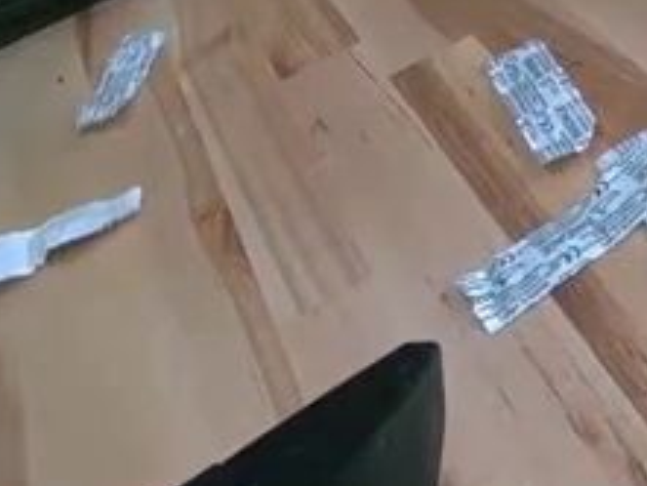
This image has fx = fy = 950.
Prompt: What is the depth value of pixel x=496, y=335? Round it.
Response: 31 cm.

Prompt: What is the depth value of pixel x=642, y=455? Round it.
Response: 26 cm.

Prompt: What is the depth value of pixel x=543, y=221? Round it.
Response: 34 cm.

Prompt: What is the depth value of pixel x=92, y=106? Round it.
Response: 53 cm.

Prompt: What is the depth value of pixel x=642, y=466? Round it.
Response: 26 cm.

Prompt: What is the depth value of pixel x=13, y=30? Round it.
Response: 62 cm.

